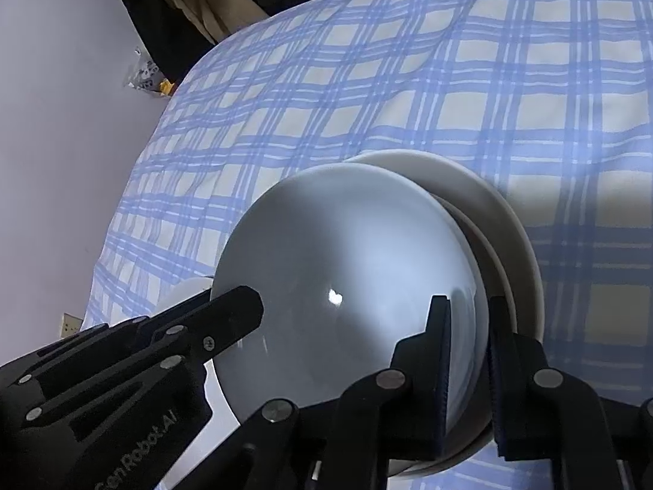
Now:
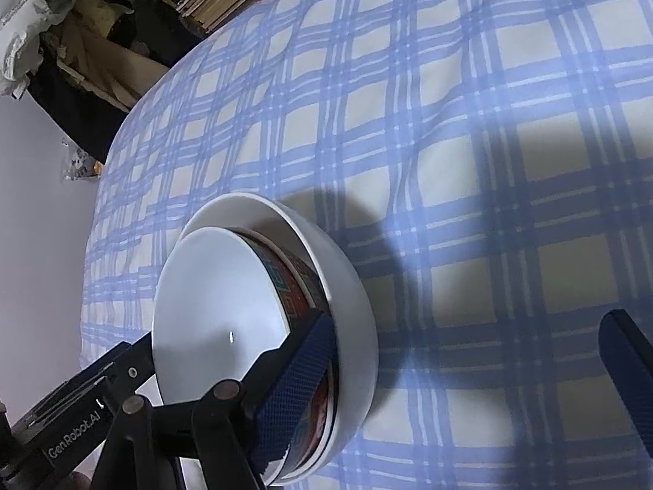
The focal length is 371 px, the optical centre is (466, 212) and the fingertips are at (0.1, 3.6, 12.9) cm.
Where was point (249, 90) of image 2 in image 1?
[397, 56]
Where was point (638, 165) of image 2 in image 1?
out of view
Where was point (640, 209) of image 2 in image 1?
out of view
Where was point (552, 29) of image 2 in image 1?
out of view
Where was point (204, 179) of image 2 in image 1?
[324, 128]
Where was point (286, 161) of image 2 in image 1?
[440, 138]
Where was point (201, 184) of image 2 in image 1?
[318, 132]
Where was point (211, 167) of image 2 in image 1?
[336, 119]
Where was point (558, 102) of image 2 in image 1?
out of view
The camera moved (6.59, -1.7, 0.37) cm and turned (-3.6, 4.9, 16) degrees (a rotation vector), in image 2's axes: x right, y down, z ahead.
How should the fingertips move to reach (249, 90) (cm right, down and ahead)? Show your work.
Same point in image 1: (397, 56)
Lens distortion: too large to triangulate
Depth ~ 25.6 cm
Right of the camera ~ -17.9 cm
Down from the camera ~ -10.1 cm
From the fingertips = (right, down, depth) - fingertips = (-17.9, -10.1, 25.6) - (0.1, 3.6, 12.9) = (-18.0, -13.7, 12.7) cm
Between the fingers? no
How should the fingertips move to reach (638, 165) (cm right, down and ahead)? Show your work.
Same point in image 1: out of view, so can't triangulate
Depth ~ 14.4 cm
Right of the camera ~ 7.3 cm
Down from the camera ~ -2.0 cm
From the fingertips = (right, down, depth) - fingertips = (7.3, -2.0, 14.4) - (0.1, 3.6, 12.9) = (7.2, -5.6, 1.5) cm
Between the fingers? no
